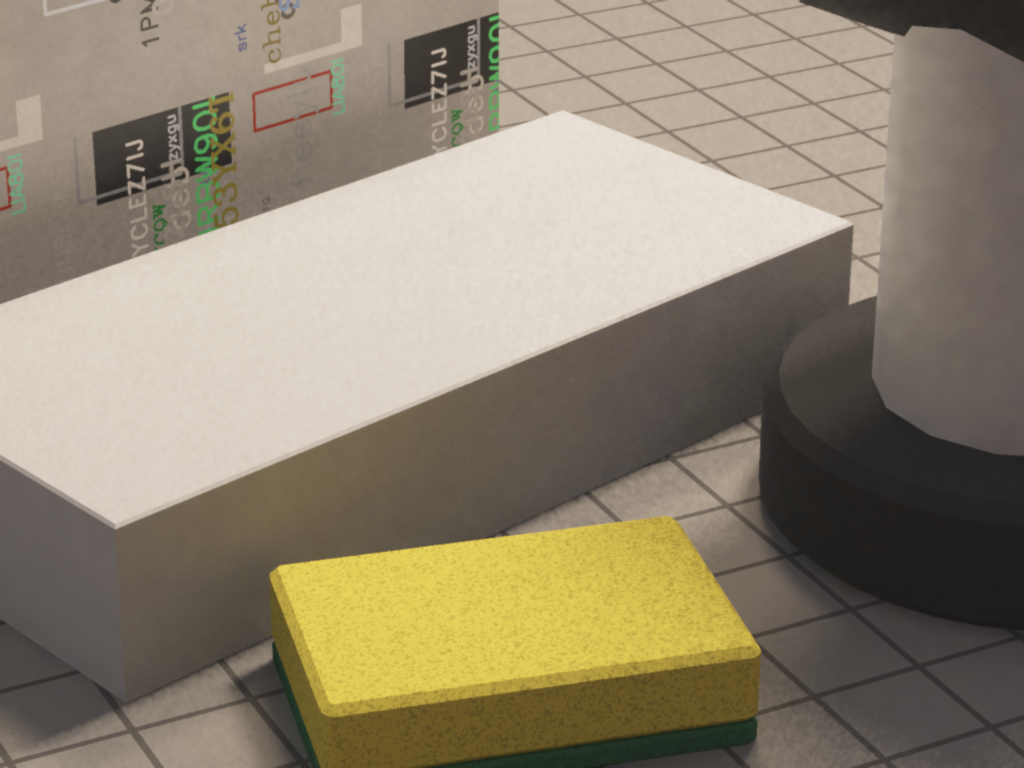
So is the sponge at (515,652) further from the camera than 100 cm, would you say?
nope
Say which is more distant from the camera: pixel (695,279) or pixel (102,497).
pixel (695,279)
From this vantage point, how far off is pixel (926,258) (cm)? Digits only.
71.9
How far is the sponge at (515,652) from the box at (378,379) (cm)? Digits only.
10.1
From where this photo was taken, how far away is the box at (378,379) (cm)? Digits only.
73.3
